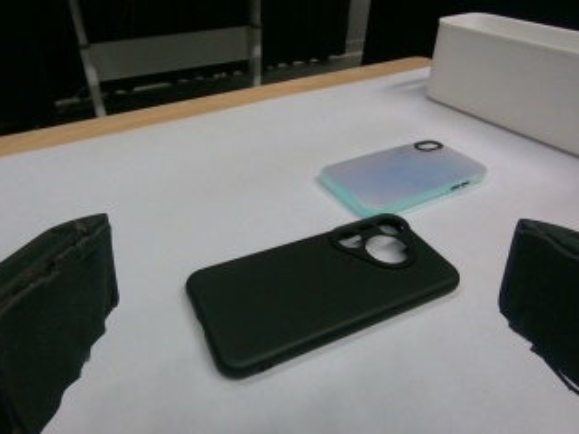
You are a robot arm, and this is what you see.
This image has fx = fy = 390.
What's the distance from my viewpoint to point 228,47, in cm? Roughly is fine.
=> Roughly 182cm
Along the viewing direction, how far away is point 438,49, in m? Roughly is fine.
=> Roughly 0.49m
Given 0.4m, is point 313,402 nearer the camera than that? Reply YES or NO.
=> YES
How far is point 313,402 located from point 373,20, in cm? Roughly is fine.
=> Roughly 164cm
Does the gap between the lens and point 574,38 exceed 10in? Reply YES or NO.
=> YES
